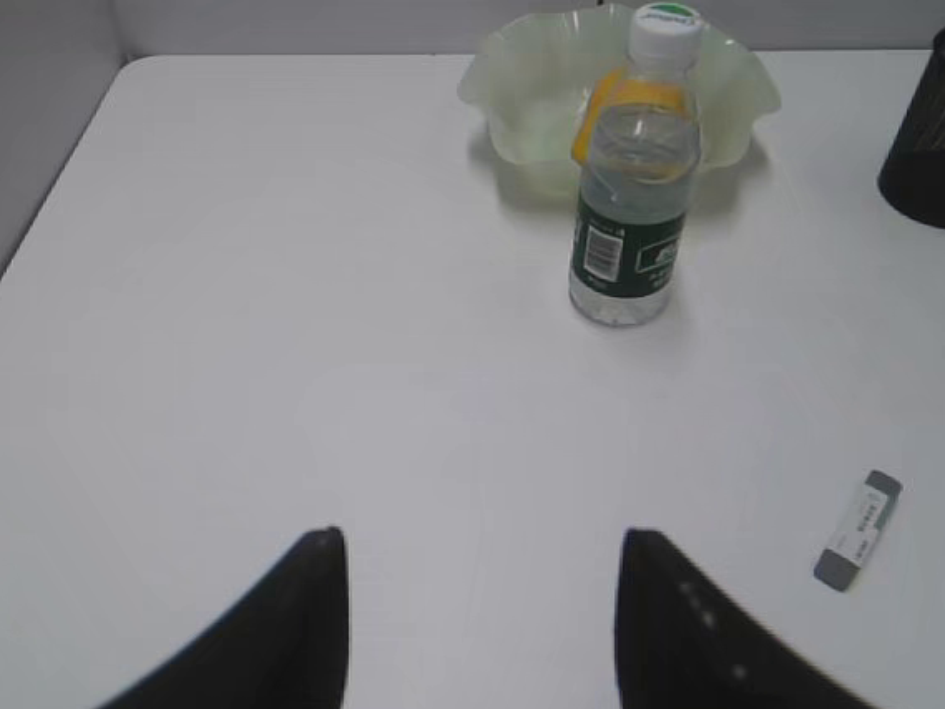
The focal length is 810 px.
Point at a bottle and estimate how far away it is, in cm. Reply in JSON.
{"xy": [645, 150], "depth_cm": 39.3}
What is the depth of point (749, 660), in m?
0.083
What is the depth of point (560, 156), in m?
0.580
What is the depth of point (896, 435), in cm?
41.9
